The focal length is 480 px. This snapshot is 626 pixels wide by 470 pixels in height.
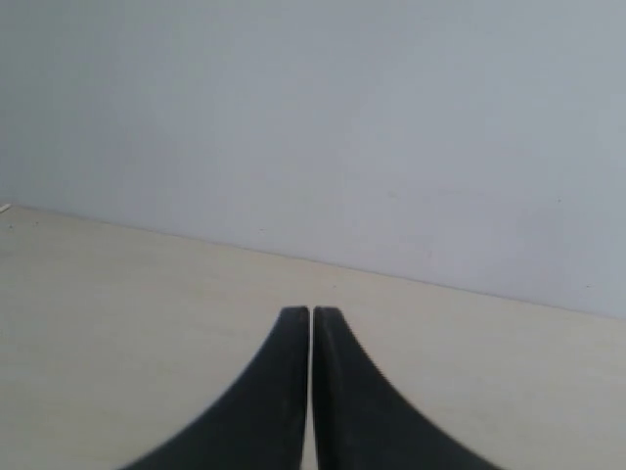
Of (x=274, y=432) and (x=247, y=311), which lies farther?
(x=247, y=311)

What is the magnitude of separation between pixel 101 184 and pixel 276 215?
0.246m

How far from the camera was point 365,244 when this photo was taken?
0.697 m

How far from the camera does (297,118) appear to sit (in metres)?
0.618

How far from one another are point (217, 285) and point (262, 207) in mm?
136

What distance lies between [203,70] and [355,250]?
0.321 m

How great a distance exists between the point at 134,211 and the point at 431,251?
1.413 feet

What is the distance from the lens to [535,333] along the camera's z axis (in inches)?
25.36

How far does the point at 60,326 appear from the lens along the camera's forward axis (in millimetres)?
470

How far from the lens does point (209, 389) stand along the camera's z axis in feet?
1.413

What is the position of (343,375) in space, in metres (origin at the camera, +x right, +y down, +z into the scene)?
(0.006, 0.028, 0.084)

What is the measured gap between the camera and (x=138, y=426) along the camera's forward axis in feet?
1.245

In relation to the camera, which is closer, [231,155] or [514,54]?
[514,54]

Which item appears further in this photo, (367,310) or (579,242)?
(579,242)

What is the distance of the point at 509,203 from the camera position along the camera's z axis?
2.156 feet

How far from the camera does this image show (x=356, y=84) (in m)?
0.594

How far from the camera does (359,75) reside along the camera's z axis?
589mm

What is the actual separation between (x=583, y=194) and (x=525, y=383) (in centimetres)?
27.1

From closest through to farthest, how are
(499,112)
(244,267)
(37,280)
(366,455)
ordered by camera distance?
(366,455) → (37,280) → (499,112) → (244,267)

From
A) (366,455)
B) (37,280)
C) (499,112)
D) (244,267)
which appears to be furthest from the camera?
(244,267)

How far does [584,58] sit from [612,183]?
6.89 inches

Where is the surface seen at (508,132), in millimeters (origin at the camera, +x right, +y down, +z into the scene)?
(249, -102, 613)

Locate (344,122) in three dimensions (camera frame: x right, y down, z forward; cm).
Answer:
(4.3, -11.6, 61.7)
